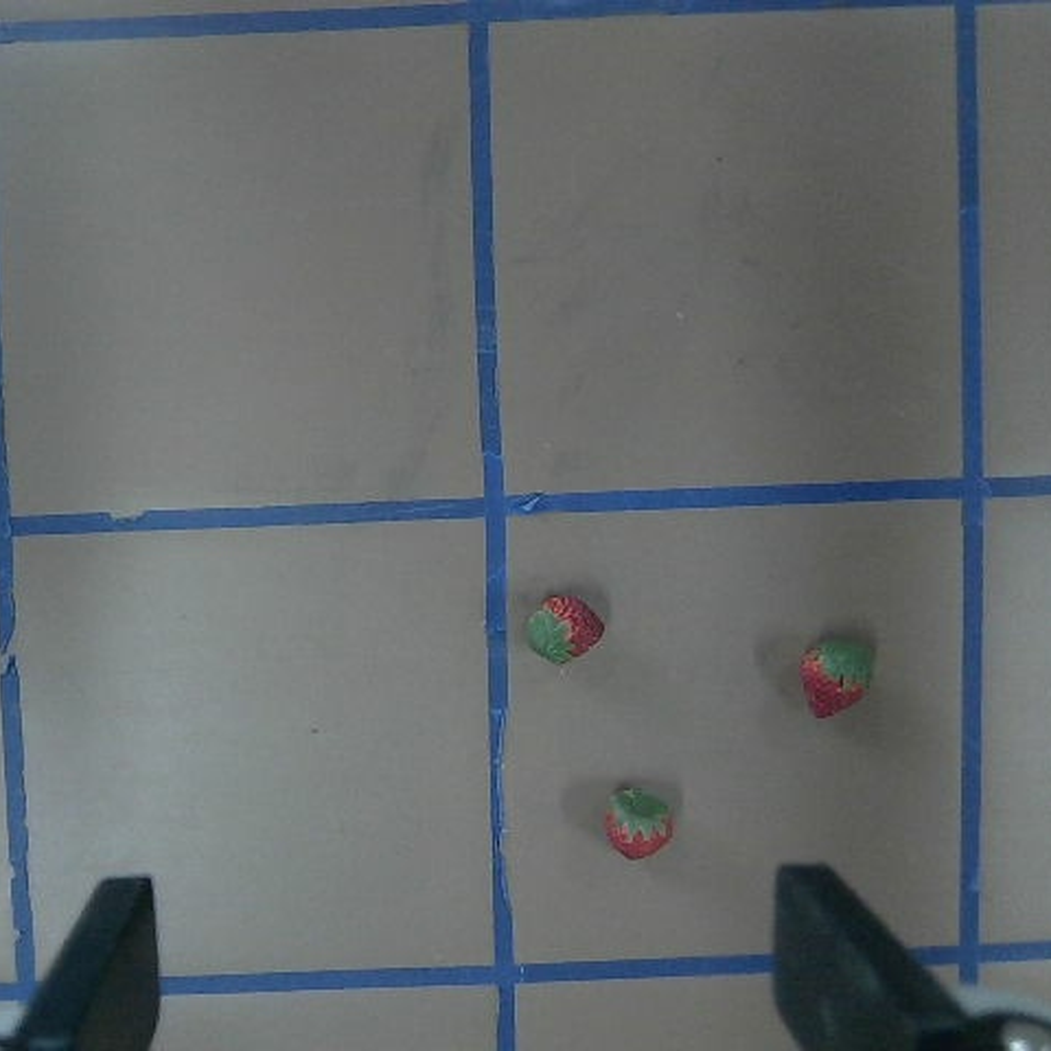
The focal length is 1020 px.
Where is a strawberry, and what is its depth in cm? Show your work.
Location: (566, 629)
Opposite edges: (543, 655), (583, 605)
Span in pixels = sqrt((583 - 543)^2 + (655 - 605)^2) = 64 px
Real span: about 3.1 cm
Distance = focal length * real span / span in pixels = 1020 * 3.1 / 64 = 49.4 cm
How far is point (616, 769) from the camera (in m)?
0.511
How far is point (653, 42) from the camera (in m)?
0.488
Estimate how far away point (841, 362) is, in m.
0.498
